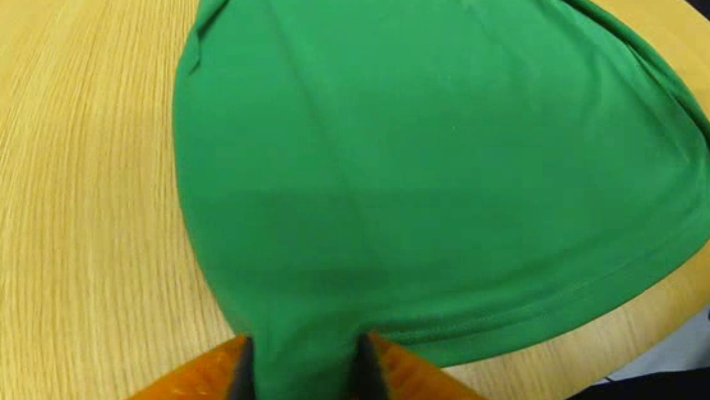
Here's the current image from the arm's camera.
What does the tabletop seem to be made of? Light wood, or a wood-look finish.
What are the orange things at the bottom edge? They look like the gripper's fingers, with dark tips.
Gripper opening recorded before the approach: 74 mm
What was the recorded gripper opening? 74 mm.
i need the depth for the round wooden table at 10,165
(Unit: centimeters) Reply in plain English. It's about 15.4 cm away.
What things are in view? Green cloth, wooden table, orange and black gripper fingers, something black at the lower right.
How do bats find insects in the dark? Many bats use echolocation, making calls and listening for the echoes.
